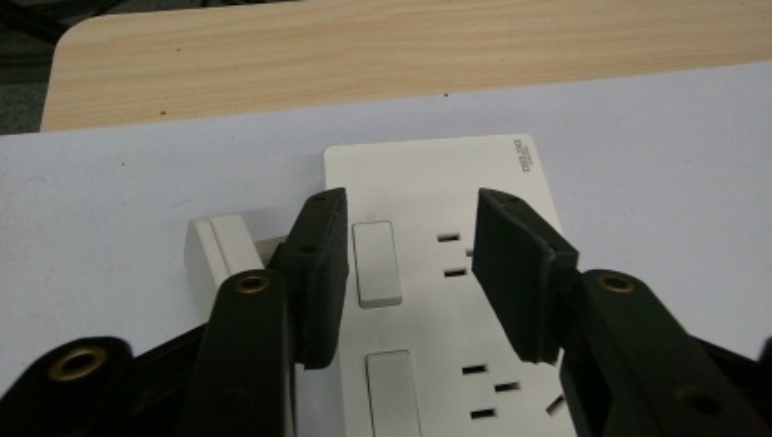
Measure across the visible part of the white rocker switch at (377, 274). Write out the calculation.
Physical size ≈ 2.9 cm
Edges: (373, 223), (381, 306)
Size in pixels = √((381 − 373)² + (306 − 223)²) = 83 px
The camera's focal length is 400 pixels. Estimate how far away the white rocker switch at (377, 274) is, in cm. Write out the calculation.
Distance = focal length × physical size ÷ size in pixels = 400 × 2.9 ÷ 83 = 14.0 cm
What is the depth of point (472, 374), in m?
0.122
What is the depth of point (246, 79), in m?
0.218
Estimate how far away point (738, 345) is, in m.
0.154
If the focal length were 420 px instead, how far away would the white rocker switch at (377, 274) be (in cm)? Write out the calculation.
Distance = focal length × physical size ÷ size in pixels = 420 × 2.9 ÷ 83 = 14.7 cm
